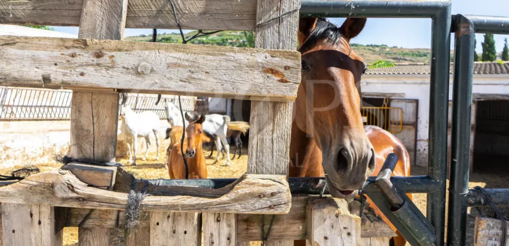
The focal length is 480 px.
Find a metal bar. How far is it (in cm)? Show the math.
Location: (313, 185)
Opposite edges: (147, 180), (437, 185)
Size in the image = √((437 - 147)² + (185 - 180)²) = 290 px
Real size ≈ 111.4 cm
Distance = focal length · real size / size in the image = 480 · 111.4 / 290 = 184.4 cm
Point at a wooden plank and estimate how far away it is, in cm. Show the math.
Location: (299, 225)
Opposite edges: (237, 225), (387, 225)
Size in the image = 387 - 237 = 150 px
Real size ≈ 55.6 cm
Distance = focal length · real size / size in the image = 480 · 55.6 / 150 = 177.9 cm
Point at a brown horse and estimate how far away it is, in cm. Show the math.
Location: (190, 152)
Opposite edges: (182, 178), (198, 115)
Size in the image = √((198 - 182)² + (178 - 115)²) = 65 px
Real size ≈ 64.9 cm
Distance = focal length · real size / size in the image = 480 · 64.9 / 65 = 479.3 cm
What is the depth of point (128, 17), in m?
1.695
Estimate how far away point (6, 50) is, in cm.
158.5
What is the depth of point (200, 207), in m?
1.630
